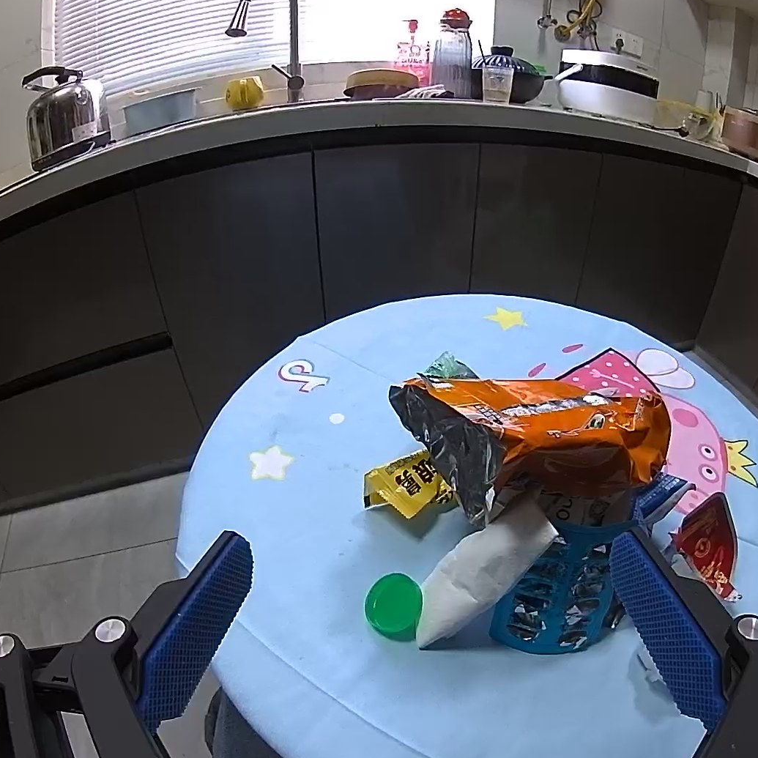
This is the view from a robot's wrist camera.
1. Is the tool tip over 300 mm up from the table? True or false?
False
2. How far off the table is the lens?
266 mm
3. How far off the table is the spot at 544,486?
101 mm
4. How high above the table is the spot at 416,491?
22 mm
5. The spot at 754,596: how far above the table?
0 mm
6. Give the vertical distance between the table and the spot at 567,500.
91 mm
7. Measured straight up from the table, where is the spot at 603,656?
0 mm
